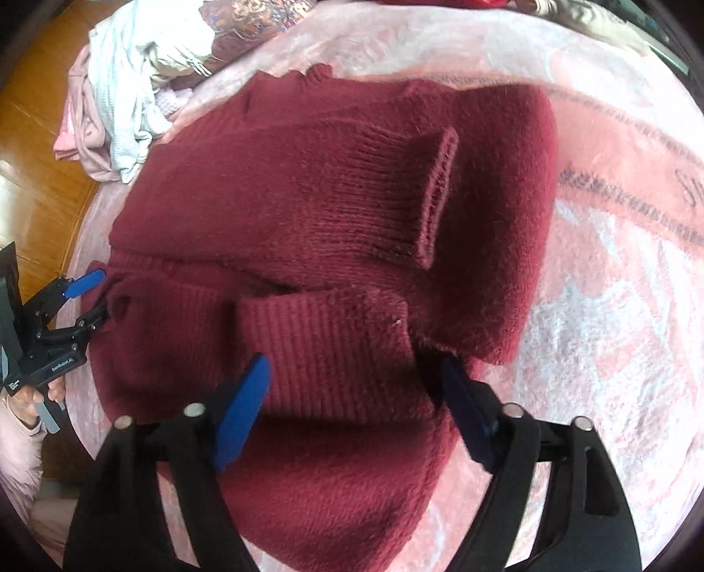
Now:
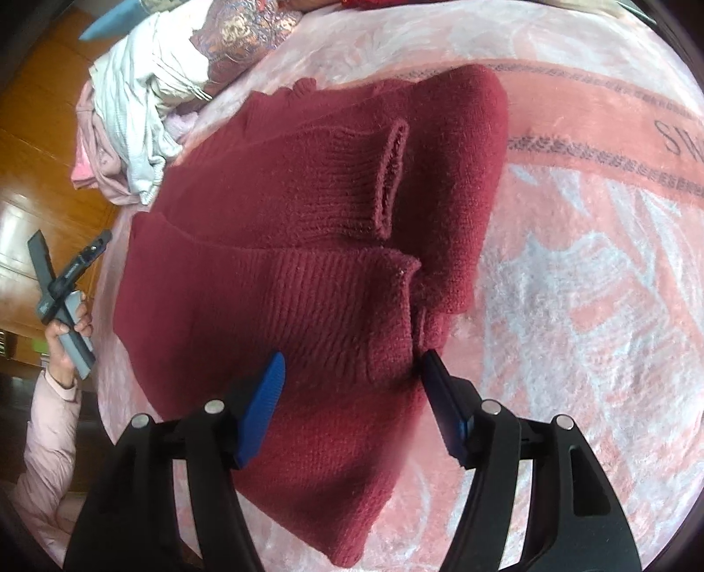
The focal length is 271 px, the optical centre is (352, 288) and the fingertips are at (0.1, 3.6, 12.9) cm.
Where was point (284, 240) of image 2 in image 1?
[294, 250]
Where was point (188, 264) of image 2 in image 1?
[169, 263]
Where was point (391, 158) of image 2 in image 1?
[440, 172]
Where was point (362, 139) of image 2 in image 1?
[399, 142]
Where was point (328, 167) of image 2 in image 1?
[355, 168]
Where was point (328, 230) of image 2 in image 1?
[353, 246]
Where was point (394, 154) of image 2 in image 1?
[442, 168]
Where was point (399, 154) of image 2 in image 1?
[447, 169]
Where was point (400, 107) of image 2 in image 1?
[443, 114]
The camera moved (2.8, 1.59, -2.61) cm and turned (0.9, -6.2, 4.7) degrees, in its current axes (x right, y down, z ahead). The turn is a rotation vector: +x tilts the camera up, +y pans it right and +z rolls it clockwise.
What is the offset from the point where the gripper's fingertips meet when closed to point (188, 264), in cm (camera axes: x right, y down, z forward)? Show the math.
In image 1: (169, 263)
Lens distortion: too large to triangulate
Depth ≈ 21.1 cm
Right of the camera ≈ -14.8 cm
Down from the camera ≈ -2.2 cm
Offset = (right, down, depth) − fingertips = (-14.8, -2.2, 21.1) − (0.1, 3.6, 12.9) = (-14.9, -5.8, 8.2) cm
Would closing now pinch that exact spot? no
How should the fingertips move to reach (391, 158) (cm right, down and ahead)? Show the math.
In image 1: (440, 172)
Lens distortion: significant, but it mostly cancels in the depth
With the camera's turn undone = (440, 172) rotated by (-0.9, 6.2, -4.7) degrees = (463, 164)
Parallax in x = 463 − 391 = 72 px
Pixels from centre = 463 − 352 = 111 px
Depth = (focal length × move right − pixels from centre × move ahead) ÷ parallax = (271 × 2.8 − 111 × (-2.61)) ÷ 72 = (758.8 − (-289.71)) ÷ 72 = 1048.51 ÷ 72 = 14.6 cm
Right of the camera ≈ 2.3 cm
Down from the camera ≈ -7.7 cm
Offset = (right, down, depth) − fingertips = (2.3, -7.7, 14.6) − (0.1, 3.6, 12.9) = (2.2, -11.3, 1.7) cm
Would closing now pinch that exact spot? no
